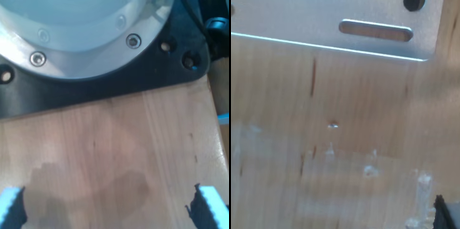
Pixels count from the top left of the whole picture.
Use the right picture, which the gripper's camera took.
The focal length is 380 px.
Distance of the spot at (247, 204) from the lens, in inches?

The depth is 7.0 inches.

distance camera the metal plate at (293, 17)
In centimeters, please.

About 16.1 centimeters from the camera.

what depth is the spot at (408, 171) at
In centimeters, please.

I'd estimate 17.5 centimeters.

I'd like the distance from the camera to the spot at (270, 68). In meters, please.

0.169 meters.

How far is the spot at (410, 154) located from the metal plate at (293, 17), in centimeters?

It comes to 8.0 centimeters.

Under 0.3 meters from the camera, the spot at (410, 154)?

yes

